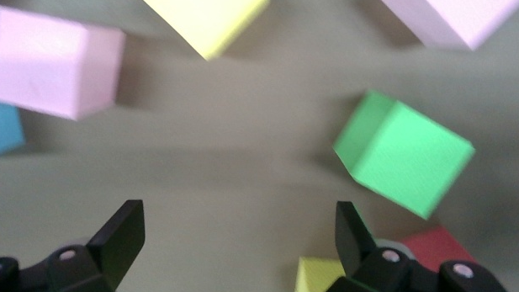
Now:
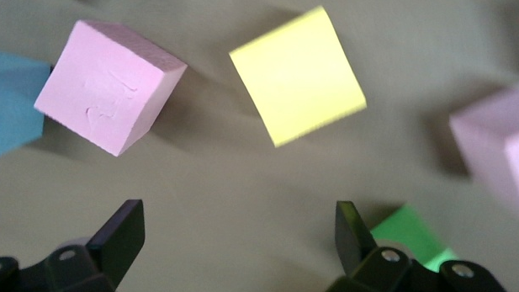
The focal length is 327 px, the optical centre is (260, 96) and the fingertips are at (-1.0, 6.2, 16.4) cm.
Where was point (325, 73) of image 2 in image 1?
out of view
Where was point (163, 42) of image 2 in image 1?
[94, 17]
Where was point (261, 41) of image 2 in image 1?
out of view
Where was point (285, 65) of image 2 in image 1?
out of view
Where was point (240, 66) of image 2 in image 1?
out of view
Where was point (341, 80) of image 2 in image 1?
out of view
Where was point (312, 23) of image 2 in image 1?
out of view
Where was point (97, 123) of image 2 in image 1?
[43, 90]
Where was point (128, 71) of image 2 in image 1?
[54, 38]
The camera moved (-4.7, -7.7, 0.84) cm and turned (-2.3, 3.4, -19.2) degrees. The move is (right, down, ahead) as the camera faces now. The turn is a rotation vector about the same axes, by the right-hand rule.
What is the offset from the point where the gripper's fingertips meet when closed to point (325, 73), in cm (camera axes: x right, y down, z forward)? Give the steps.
Match in image 1: out of view, so can't triangulate
Depth by eye ≈ 18.6 cm
Right of the camera = (x − centre x) × depth ÷ focal length = (325 − 260) × 18.6 ÷ 327 = 3.7 cm
Down from the camera = (y − centre y) × depth ÷ focal length = (73 − 96) × 18.6 ÷ 327 = -1.3 cm
From the fingertips = (right, down, depth) − fingertips = (3.7, -1.3, 18.6) − (-1.0, 6.2, 16.4) = (4.7, -7.5, 2.2) cm
Between the fingers? no
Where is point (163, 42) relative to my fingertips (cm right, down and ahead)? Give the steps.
Match in image 1: (94, 17)
Lens distortion: small
Corrected for the turn = (94, 17) rotated by (2.3, -3.4, 19.2) degrees = (106, -55)
Shift in y = -55 − 42 = -97 px
Pixels from centre = -55 − 96 = -151 px
Depth = (focal length × move down − pixels from centre × move ahead) ÷ shift = (327 × (-7.7) − (-151) × 0.84) ÷ (-97) = (-2517.9 − (-126.84)) ÷ (-97) = -2391.06 ÷ (-97) = 24.7 cm
Right of the camera = (x − centre x) × depth ÷ focal length = (163 − 260) × 24.7 ÷ 327 = -7.3 cm
Down from the camera = (y − centre y) × depth ÷ focal length = (42 − 96) × 24.7 ÷ 327 = -4.1 cm
From the fingertips = (right, down, depth) − fingertips = (-7.3, -4.1, 24.7) − (-1.0, 6.2, 16.4) = (-6.3, -10.3, 8.3) cm
Between the fingers? no
